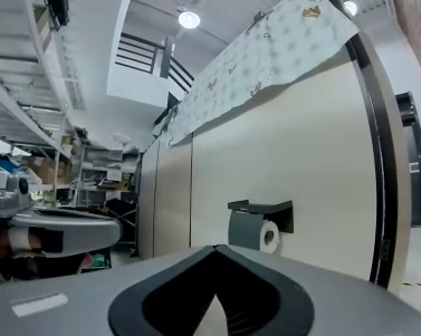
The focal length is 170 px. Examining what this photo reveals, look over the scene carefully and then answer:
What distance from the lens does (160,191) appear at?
1.338 meters

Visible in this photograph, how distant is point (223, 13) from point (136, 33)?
2.097 m

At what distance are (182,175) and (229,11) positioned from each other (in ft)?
13.475

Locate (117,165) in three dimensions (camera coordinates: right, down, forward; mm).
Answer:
(-1627, -31, 2746)

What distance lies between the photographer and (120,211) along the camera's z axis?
6.784 ft

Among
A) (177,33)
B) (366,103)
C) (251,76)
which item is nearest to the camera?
(366,103)

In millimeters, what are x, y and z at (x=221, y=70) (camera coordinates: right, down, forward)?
(49, -442, 696)

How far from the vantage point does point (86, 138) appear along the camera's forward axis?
7.563 feet

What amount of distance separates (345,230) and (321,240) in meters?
0.060

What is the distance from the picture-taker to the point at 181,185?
3.238ft

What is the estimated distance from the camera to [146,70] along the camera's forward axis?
2.534 metres

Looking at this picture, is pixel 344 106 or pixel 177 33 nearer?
pixel 344 106

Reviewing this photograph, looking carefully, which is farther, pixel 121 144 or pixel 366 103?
pixel 121 144

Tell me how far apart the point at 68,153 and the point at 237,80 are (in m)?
2.302

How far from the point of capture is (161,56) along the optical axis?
2.736 meters

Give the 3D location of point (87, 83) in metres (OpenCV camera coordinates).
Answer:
(-1.629, -1.103, 1.786)

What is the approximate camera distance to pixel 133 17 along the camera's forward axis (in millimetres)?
2911

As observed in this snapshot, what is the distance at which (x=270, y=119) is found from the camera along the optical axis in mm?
472

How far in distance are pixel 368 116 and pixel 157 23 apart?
185.59 inches

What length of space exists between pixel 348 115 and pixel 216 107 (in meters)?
0.506

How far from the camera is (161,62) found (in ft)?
8.753

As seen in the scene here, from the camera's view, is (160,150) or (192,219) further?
(160,150)

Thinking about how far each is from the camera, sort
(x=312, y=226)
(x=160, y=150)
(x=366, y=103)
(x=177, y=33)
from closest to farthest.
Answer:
(x=366, y=103), (x=312, y=226), (x=160, y=150), (x=177, y=33)
